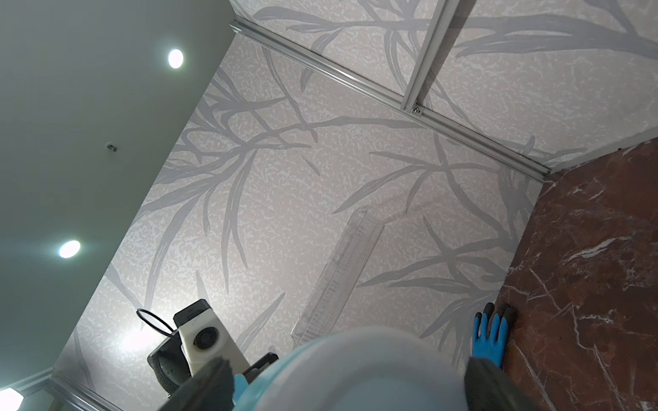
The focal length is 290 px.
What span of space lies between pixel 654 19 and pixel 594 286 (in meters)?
0.342

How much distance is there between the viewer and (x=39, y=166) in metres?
1.468

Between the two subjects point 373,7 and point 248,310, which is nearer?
point 373,7

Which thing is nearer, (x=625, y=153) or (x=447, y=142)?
(x=625, y=153)

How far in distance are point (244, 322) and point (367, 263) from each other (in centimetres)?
35.6

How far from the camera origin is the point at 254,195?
0.818 meters

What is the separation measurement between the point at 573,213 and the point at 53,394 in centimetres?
126.5

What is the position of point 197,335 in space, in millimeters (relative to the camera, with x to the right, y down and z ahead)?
(-113, 105, 260)

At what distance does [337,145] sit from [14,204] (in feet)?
5.404

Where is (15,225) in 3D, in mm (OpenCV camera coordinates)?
(-1517, 90, 1510)

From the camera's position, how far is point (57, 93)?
54.44 inches

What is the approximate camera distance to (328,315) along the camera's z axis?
764mm

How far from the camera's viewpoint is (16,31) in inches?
45.82

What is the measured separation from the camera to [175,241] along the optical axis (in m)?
0.821

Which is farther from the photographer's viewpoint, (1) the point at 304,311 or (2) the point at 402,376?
(1) the point at 304,311

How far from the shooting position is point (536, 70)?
48.7cm

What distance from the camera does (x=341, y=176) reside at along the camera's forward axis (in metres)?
0.802

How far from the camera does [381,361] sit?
0.294 feet

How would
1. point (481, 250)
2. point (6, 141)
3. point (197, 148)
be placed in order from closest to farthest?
point (481, 250) < point (197, 148) < point (6, 141)

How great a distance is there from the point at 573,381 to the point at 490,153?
1.698 feet

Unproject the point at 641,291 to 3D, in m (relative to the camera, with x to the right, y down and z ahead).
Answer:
(0.404, 0.103, 0.349)

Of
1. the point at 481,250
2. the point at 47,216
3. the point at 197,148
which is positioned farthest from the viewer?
the point at 47,216

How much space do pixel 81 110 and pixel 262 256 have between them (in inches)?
54.18
